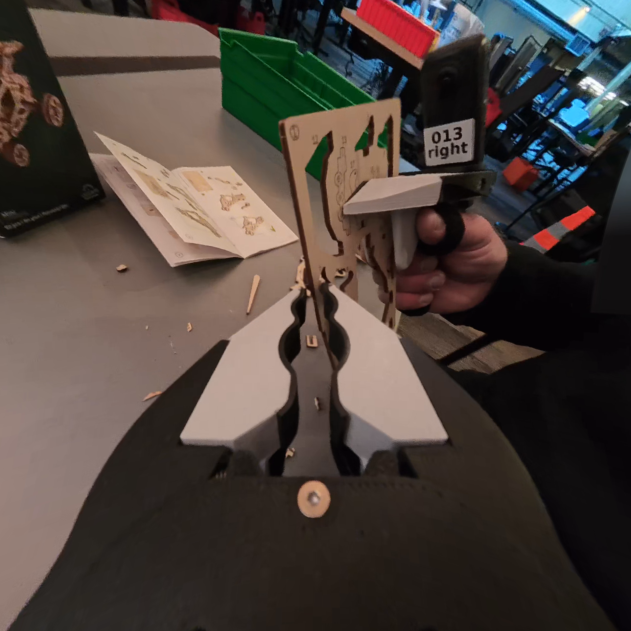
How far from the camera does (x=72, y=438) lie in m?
0.17

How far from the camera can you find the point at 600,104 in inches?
153.35

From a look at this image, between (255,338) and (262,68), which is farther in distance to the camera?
(262,68)

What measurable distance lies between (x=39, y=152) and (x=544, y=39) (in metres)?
6.90

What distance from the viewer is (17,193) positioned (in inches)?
8.35

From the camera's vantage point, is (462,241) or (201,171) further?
(201,171)

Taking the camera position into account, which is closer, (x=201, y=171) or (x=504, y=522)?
(x=504, y=522)

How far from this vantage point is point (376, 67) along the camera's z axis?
432.7cm

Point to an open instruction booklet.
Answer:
[204, 204]

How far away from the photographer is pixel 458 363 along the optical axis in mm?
1370

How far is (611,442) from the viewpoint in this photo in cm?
14.7

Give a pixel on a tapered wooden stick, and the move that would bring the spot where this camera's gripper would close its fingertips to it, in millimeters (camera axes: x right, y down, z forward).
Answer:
[253,293], offset (-66, -8, 132)

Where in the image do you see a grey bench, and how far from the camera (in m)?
[102,341], 0.209 m

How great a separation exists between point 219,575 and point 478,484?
51 millimetres

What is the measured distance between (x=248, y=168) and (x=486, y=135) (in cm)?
221.8

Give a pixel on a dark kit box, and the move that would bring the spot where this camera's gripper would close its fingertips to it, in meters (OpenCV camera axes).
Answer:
(34, 136), offset (-0.221, -0.125, 0.056)

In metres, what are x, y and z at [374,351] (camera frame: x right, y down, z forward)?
(0.020, 0.012, 0.089)

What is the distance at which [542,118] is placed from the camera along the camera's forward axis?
3317mm

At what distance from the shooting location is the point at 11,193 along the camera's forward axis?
0.21 m

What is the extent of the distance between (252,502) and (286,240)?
0.33 meters

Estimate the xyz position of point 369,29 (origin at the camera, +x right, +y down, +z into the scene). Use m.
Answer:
(0.268, -1.424, 1.319)

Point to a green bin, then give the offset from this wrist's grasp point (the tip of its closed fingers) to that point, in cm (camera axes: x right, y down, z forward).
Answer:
(273, 85), offset (-6.6, -34.3, 26.2)
